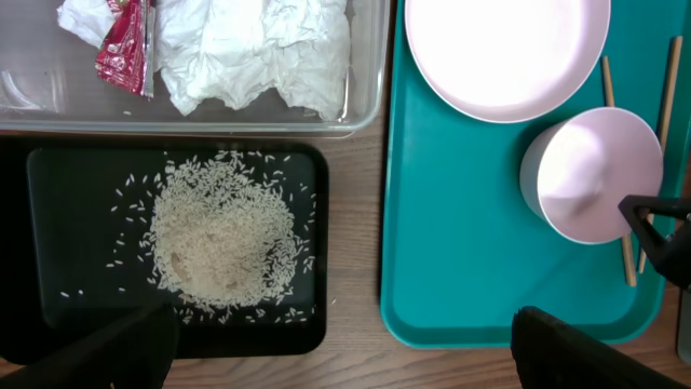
sideways + vertical offset from gripper axis to the white bowl at x=507, y=52
In centimeters, please. A rough figure will do. Answer in JSON. Use signs: + is left and down. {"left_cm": -15, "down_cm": -5}
Compute the lateral displacement of the black tray at x=78, y=166 from the center of the fingertips. In centimeters, please. A rough figure will do. Answer in JSON. Positive means left. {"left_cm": 23}
Should the end effector go left or right so it's aligned with the red wrapper at x=125, y=54? Answer in JSON. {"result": "left"}
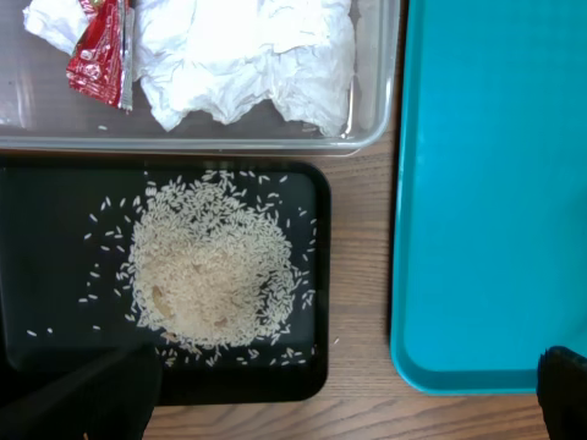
sideways + vertical offset from gripper axis to the black tray at x=11, y=362
In centimeters, please. A rough figure will do. Answer in JSON. Count left and down as positive. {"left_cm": 28, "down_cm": 17}
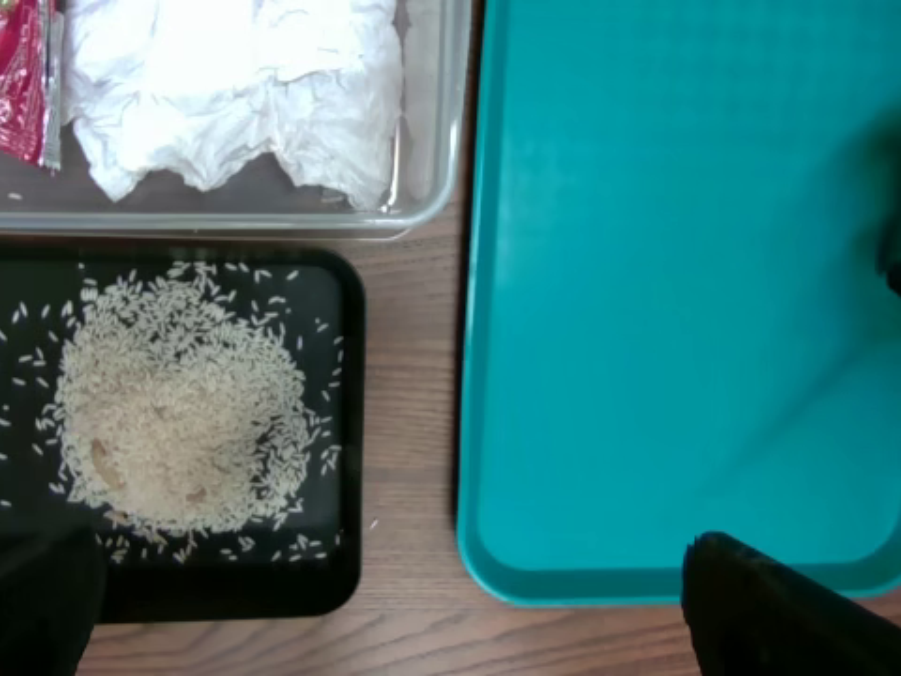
sideways + vertical offset from gripper axis to the red wrapper at x=12, y=96
In centimeters, please. A rough figure will do. Answer in JSON. Count left and down as positive. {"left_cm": 16, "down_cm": -5}
